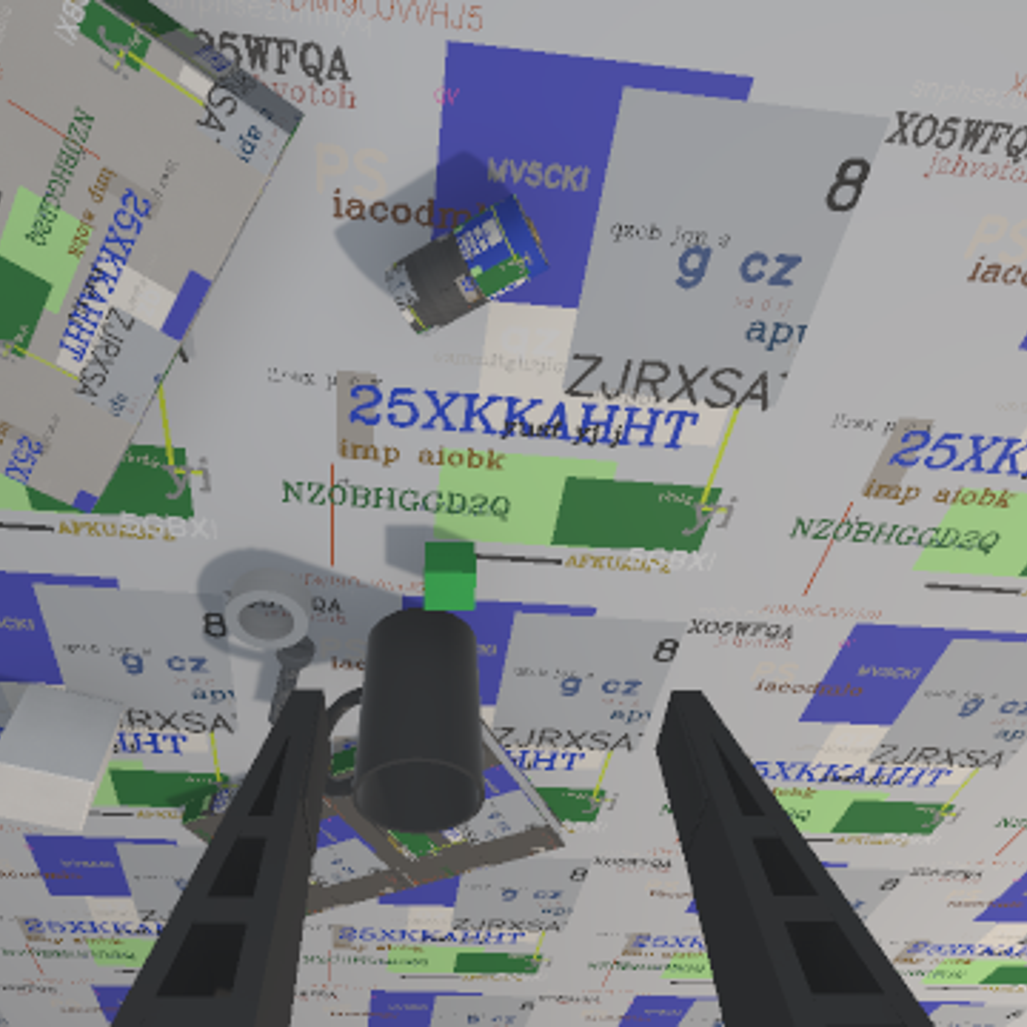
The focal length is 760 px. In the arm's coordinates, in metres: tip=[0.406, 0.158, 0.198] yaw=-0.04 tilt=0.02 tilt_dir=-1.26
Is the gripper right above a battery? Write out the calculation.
Battery: pixel (466, 266)
Going straight down, the gripper lands at: (463, 273)
Offset right in the picture ≈ 0.002 m
Offset up in the picture ≈ 0.002 m
Picture right, in the arm's axes = (cos(yaw), sin(yaw)) = (cos(-0.04), sin(-0.04)) = (0.999, -0.040)
Picture up, in the arm's axes = (-sin(yaw), cos(yaw)) = (0.040, 0.999)
Move = offset right × picture right + offset up × picture up = 0.002 × (0.999, -0.040) + 0.002 × (0.040, 0.999) = (0.002, 0.002) m
Target = tip + move = (0.406, 0.158) + (0.002, 0.002) = (0.408, 0.160) m
Length of the move = √(0.002² + 0.002²) = 0.003 m
Lined up (within 0.02 m)? 0.003 < 0.02, so yes
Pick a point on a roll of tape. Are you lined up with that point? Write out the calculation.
Roll of tape: pixel (269, 626)
Going straight down, the gripper lands at: (463, 273)
Offset right in the picture ≈ -0.110 m
Offset up in the picture ≈ -0.226 m
Picture right, in the arm's axes = (cos(yaw), sin(yaw)) = (cos(-0.04), sin(-0.04)) = (0.999, -0.040)
Picture up, in the arm's axes = (-sin(yaw), cos(yaw)) = (0.040, 0.999)
Move = offset right × picture right + offset up × picture up = -0.110 × (0.999, -0.040) + (-0.226) × (0.040, 0.999) = (-0.119, -0.221) m
Target = tip + move = (0.406, 0.158) + (-0.119, -0.221) = (0.287, -0.063) m
Length of the move = √((-0.119)² + (-0.221)²) = 0.251 m
Lined up (within 0.02 m)? 0.251 ≥ 0.02, so no
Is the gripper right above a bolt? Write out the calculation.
Bolt: pixel (292, 663)
Going straight down, the gripper lands at: (463, 273)
Offset right in the picture ≈ -0.096 m
Offset up in the picture ≈ -0.242 m
Picture right, in the arm's axes = (cos(yaw), sin(yaw)) = (cos(-0.04), sin(-0.04)) = (0.999, -0.040)
Picture up, in the arm's axes = (-sin(yaw), cos(yaw)) = (0.040, 0.999)
Move = offset right × picture right + offset up × picture up = -0.096 × (0.999, -0.040) + (-0.242) × (0.040, 0.999) = (-0.106, -0.238) m
Target = tip + move = (0.406, 0.158) + (-0.106, -0.238) = (0.300, -0.080) m
Length of the move = √((-0.106)² + (-0.238)²) = 0.261 m
Lined up (within 0.02 m)? 0.261 ≥ 0.02, so no
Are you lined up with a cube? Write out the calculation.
Cube: pixel (52, 757)
Going straight down, the gripper lands at: (463, 273)
Offset right in the picture ≈ -0.243 m
Offset up in the picture ≈ -0.297 m
Picture right, in the arm's axes = (cos(yaw), sin(yaw)) = (cos(-0.04), sin(-0.04)) = (0.999, -0.040)
Picture up, in the arm's axes = (-sin(yaw), cos(yaw)) = (0.040, 0.999)
Move = offset right × picture right + offset up × picture up = -0.243 × (0.999, -0.040) + (-0.297) × (0.040, 0.999) = (-0.255, -0.287) m
Target = tip + move = (0.406, 0.158) + (-0.255, -0.287) = (0.151, -0.129) m
Length of the move = √((-0.255)² + (-0.287)²) = 0.384 m
Lined up (within 0.02 m)? 0.384 ≥ 0.02, so no
